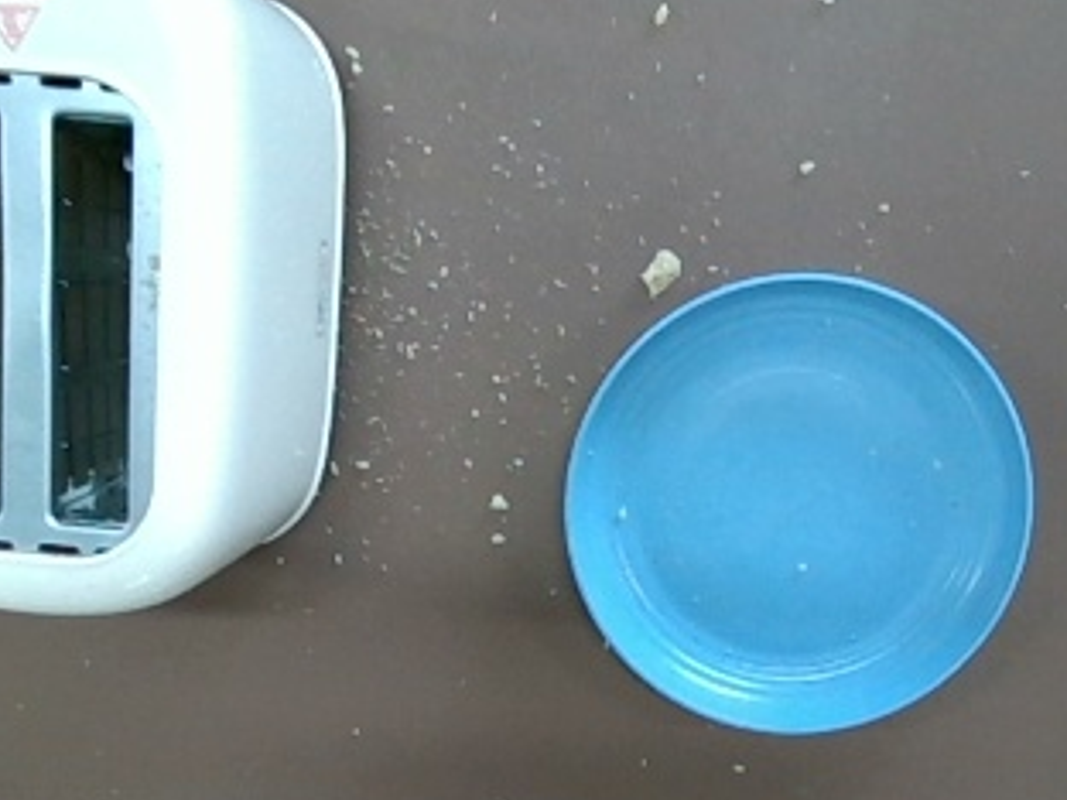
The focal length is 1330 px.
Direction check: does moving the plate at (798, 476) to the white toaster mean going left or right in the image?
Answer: left
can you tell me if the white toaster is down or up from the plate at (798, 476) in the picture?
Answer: up
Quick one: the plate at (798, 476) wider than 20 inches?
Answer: no
